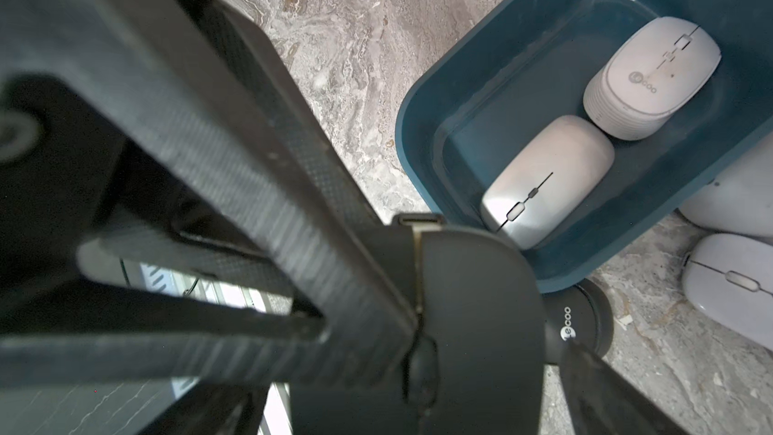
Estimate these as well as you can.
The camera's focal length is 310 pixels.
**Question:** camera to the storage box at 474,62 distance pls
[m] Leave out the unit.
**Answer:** 0.249

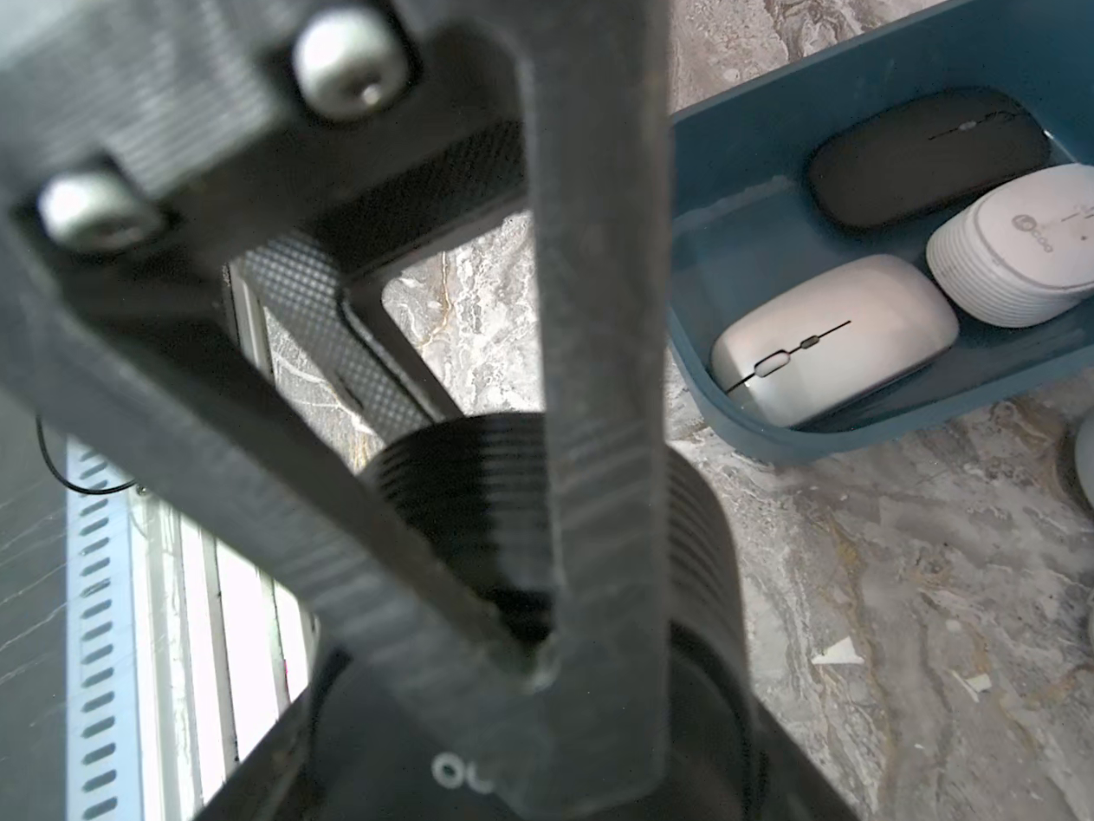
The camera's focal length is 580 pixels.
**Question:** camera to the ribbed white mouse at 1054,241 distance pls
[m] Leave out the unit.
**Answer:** 0.252

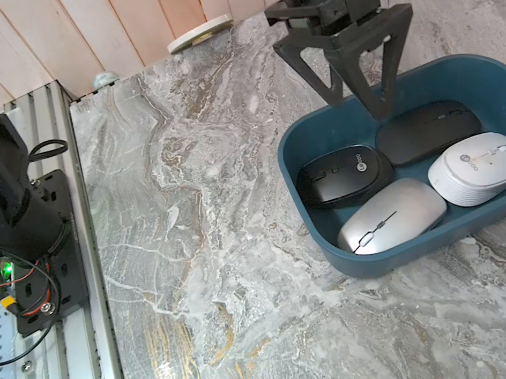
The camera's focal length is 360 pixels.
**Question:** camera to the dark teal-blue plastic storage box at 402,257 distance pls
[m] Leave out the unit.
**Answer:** 0.301

